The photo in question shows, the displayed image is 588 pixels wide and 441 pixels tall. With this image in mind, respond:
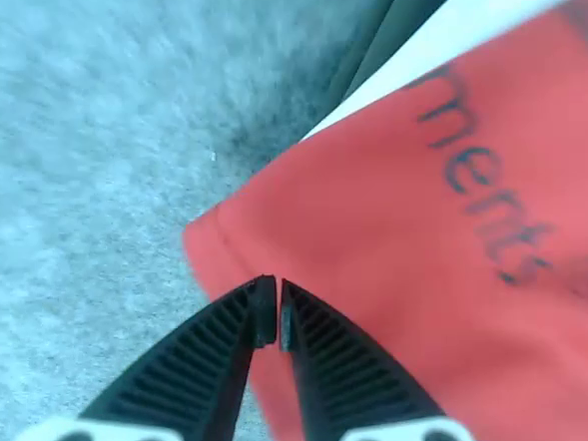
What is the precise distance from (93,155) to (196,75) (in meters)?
0.050

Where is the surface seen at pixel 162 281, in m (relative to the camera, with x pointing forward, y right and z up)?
(0.192, -0.055, -0.026)

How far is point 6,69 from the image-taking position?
0.156m

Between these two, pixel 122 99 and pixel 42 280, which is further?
pixel 42 280

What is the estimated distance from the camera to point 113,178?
17.1cm

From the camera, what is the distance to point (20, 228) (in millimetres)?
183

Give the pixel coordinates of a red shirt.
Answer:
(427, 277)

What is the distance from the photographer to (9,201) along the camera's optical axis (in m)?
0.177

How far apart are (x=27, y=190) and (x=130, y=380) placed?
0.388 feet

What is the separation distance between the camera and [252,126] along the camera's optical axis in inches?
6.29

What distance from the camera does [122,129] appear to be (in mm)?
163

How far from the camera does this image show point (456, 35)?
0.374 ft

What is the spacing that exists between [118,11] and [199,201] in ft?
0.226

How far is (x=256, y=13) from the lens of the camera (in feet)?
0.471

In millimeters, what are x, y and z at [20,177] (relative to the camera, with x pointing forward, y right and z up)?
(173, -103, 16)

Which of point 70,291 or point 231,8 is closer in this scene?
point 231,8

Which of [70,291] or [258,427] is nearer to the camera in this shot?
[70,291]

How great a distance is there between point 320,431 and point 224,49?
4.69 inches
